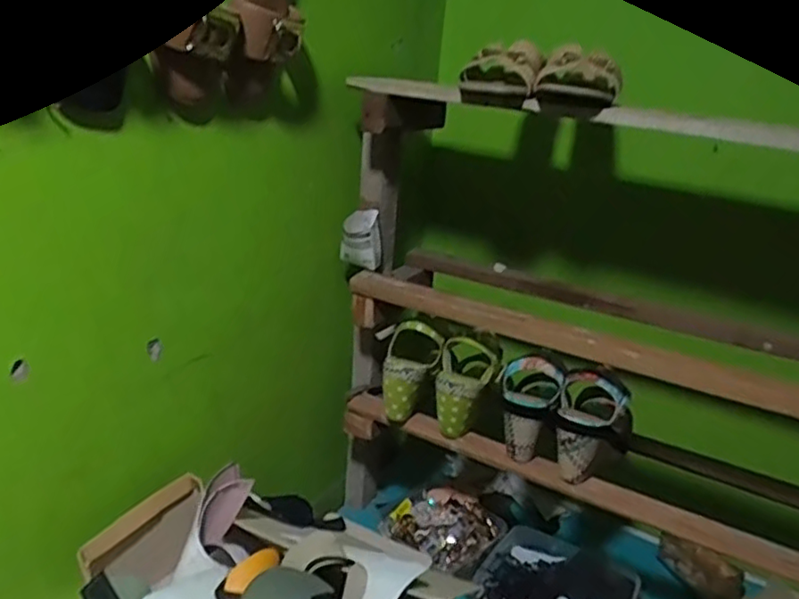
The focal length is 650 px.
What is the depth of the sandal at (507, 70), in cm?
80.5
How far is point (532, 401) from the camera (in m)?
0.818
